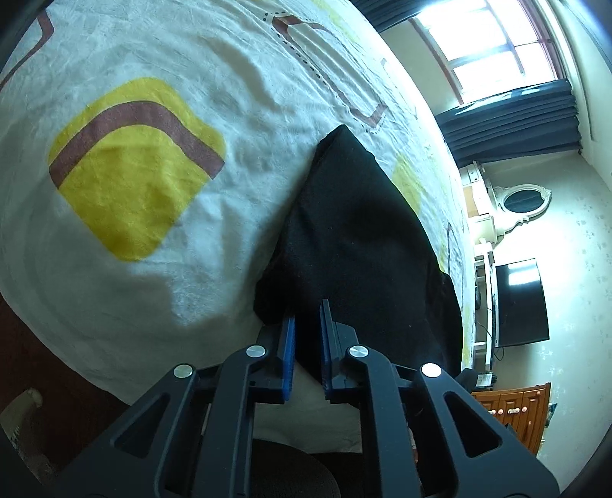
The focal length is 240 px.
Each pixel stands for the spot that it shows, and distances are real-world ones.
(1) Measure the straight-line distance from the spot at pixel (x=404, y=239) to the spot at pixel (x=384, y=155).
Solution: The straight-line distance between the spot at pixel (x=404, y=239) and the spot at pixel (x=384, y=155) is 4.9 inches.
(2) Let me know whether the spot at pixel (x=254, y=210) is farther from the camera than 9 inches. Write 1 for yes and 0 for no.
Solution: 0
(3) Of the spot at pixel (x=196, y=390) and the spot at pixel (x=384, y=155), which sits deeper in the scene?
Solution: Out of the spot at pixel (x=196, y=390) and the spot at pixel (x=384, y=155), the one further from the camera is the spot at pixel (x=384, y=155).
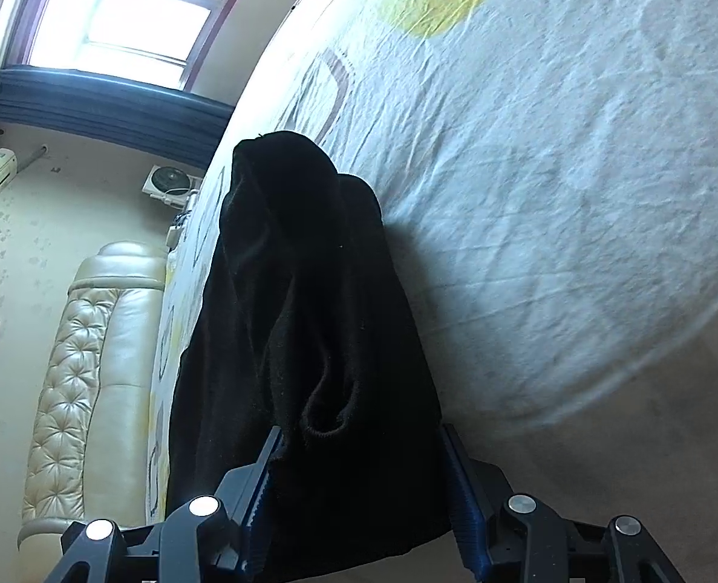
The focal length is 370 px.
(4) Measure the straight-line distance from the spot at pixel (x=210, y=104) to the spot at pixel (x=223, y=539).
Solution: The straight-line distance between the spot at pixel (x=210, y=104) and the spot at pixel (x=223, y=539) is 125.0 inches.
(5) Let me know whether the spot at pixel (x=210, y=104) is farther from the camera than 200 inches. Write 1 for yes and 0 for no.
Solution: 0
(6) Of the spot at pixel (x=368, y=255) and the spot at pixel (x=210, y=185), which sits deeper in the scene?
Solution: Out of the spot at pixel (x=368, y=255) and the spot at pixel (x=210, y=185), the one further from the camera is the spot at pixel (x=210, y=185).
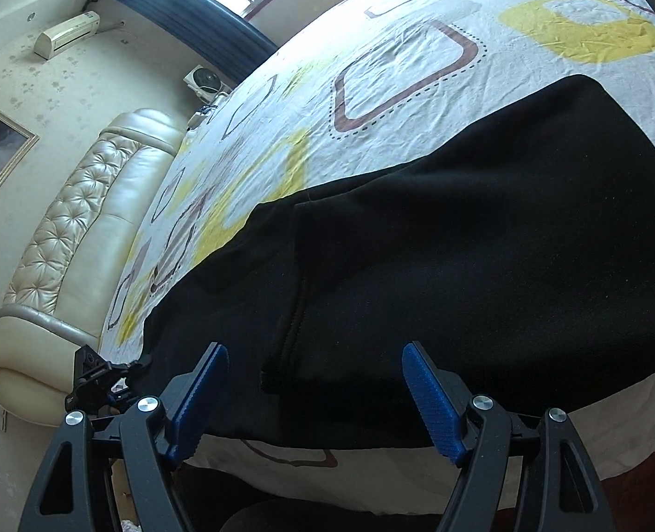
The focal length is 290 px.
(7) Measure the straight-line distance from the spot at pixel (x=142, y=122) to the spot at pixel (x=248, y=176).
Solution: The straight-line distance between the spot at pixel (x=142, y=122) and the spot at pixel (x=248, y=176) is 62.5 inches.
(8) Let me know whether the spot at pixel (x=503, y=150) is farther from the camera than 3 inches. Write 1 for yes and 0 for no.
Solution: 1
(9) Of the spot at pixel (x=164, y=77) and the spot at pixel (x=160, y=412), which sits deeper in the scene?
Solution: Out of the spot at pixel (x=164, y=77) and the spot at pixel (x=160, y=412), the one further from the camera is the spot at pixel (x=164, y=77).
